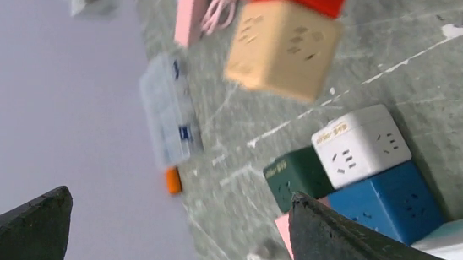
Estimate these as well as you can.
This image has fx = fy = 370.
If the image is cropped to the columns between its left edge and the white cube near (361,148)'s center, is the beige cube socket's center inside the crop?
yes

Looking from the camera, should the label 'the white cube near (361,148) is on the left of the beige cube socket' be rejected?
yes

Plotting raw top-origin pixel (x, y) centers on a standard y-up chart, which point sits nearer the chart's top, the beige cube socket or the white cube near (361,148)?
the white cube

